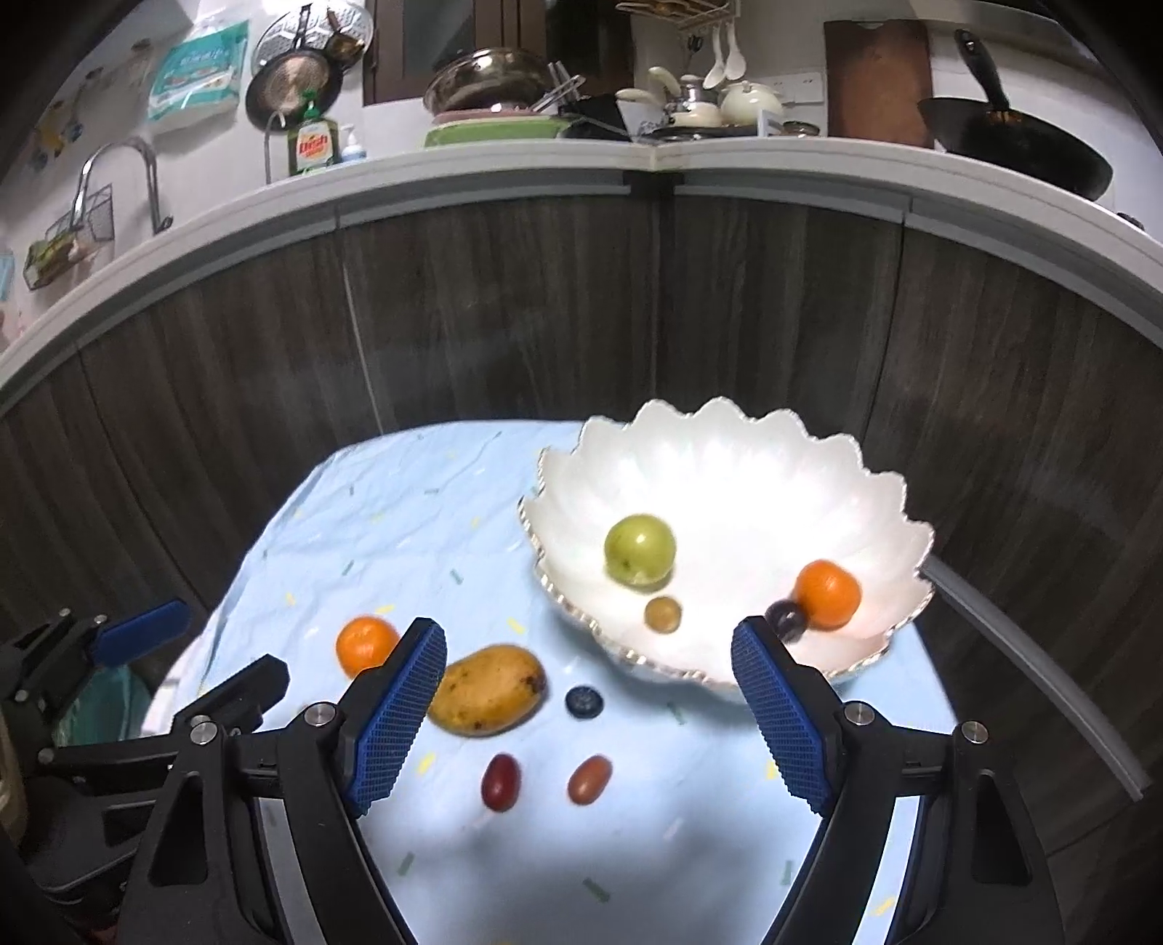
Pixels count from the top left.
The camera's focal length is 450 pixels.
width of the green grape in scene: 0.046 metres
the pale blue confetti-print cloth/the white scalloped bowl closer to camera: the pale blue confetti-print cloth
